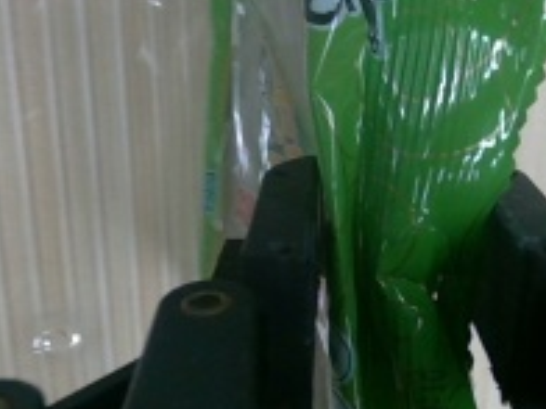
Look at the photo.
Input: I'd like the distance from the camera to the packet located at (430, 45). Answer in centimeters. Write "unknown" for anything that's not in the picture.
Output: 7.6
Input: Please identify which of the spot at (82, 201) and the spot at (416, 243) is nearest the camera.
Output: spot at (416, 243)
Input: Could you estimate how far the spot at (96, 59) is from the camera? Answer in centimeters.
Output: 19.5
